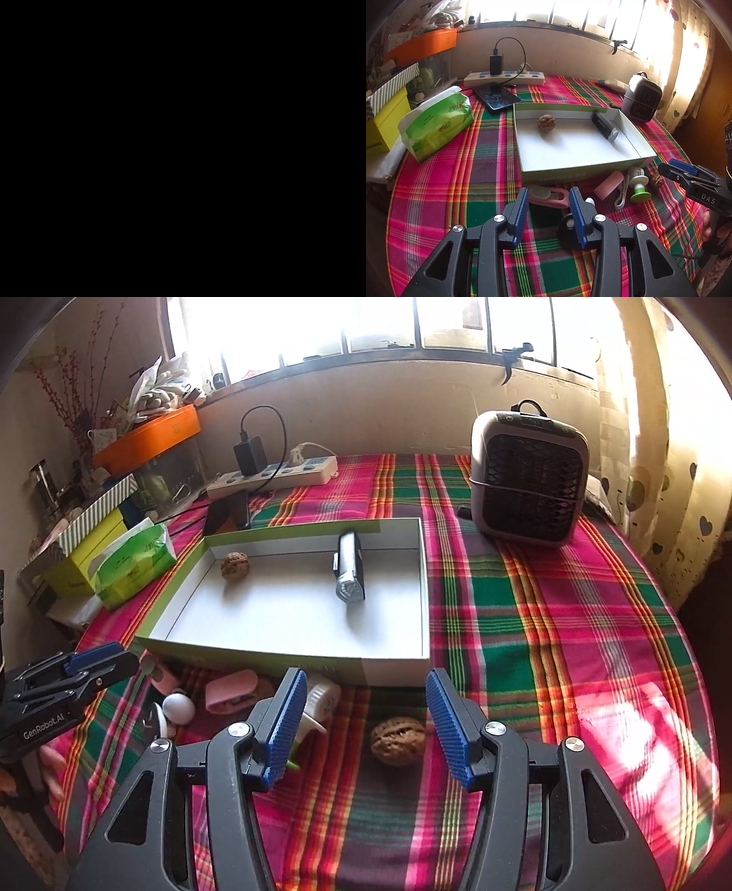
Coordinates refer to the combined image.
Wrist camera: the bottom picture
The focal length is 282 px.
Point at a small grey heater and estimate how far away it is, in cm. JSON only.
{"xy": [528, 478], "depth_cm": 20.4}
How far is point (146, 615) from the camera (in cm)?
20.1
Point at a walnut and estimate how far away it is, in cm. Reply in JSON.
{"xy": [235, 566], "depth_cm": 25.5}
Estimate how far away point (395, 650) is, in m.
0.193
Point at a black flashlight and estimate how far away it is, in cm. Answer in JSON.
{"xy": [349, 572], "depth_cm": 21.5}
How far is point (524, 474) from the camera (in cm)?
20.4
